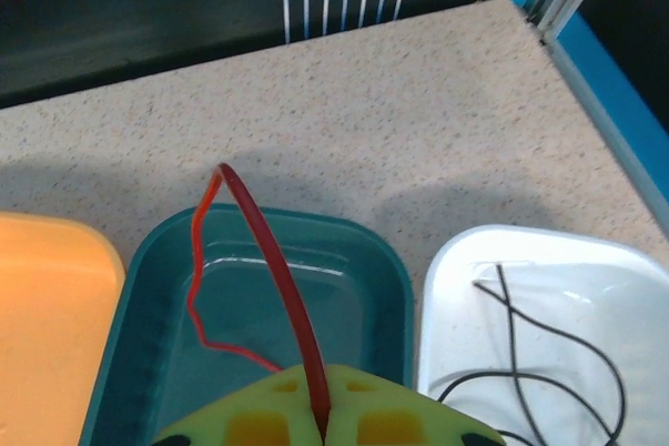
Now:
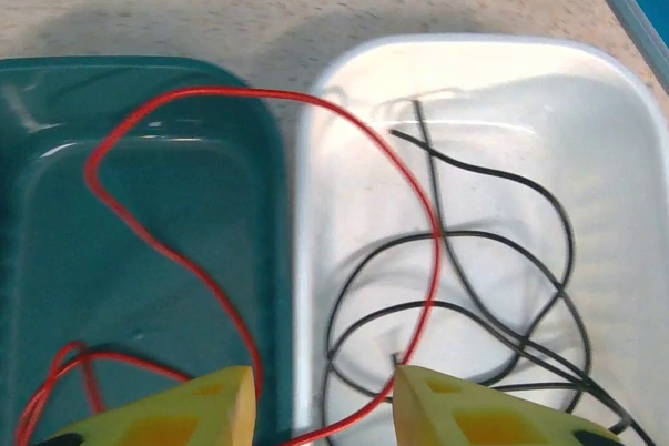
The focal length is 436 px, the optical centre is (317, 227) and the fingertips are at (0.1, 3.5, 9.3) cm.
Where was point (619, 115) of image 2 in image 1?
[659, 301]
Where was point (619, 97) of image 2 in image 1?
[658, 288]
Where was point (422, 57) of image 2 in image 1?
[512, 241]
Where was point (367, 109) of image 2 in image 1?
[460, 266]
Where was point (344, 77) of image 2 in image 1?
[454, 249]
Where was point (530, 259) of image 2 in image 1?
[586, 407]
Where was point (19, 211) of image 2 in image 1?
[181, 307]
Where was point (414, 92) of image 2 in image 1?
[499, 260]
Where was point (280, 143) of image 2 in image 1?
[407, 287]
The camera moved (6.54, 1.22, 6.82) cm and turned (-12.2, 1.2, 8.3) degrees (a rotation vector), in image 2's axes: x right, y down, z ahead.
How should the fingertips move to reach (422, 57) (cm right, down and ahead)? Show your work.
Match in image 1: (512, 241)
Lens distortion: small
Without the rotation = (512, 241) rotated by (12.2, -1.2, -8.3) degrees = (499, 120)
Parallax in x = 499 − 422 = 77 px
Pixels from centre = 499 − 317 = 182 px
Depth = (focal length × move right − pixels from centre × move ahead) / parallax = (436 × 6.54 − 182 × 6.82) / 77 = (2851.44 − 1241.24) / 77 = 1610.2 / 77 = 20.9 cm
Right of the camera = (x − centre x) × depth / focal length = (422 − 317) × 20.9 / 436 = 5.0 cm
Down from the camera = (y − centre y) × depth / focal length = (57 − 227) × 20.9 / 436 = -8.1 cm
Offset = (right, down, depth) − fingertips = (5.0, -8.1, 20.9) − (0.1, 3.5, 9.3) = (4.9, -11.6, 11.6) cm
Between the fingers? no
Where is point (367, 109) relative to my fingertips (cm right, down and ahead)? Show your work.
Match in image 1: (460, 266)
Lens distortion: small
Without the rotation = (460, 266) rotated by (12.2, -1.2, -8.3) degrees = (449, 153)
Parallax in x = 449 − 367 = 82 px
Pixels from centre = 449 − 317 = 132 px
Depth = (focal length × move right − pixels from centre × move ahead) / parallax = (436 × 6.54 − 132 × 6.82) / 82 = (2851.44 − 900.24) / 82 = 1951.2 / 82 = 23.8 cm
Right of the camera = (x − centre x) × depth / focal length = (367 − 317) × 23.8 / 436 = 2.7 cm
Down from the camera = (y − centre y) × depth / focal length = (109 − 227) × 23.8 / 436 = -6.4 cm
Offset = (right, down, depth) − fingertips = (2.7, -6.4, 23.8) − (0.1, 3.5, 9.3) = (2.6, -9.9, 14.5) cm
Between the fingers? no
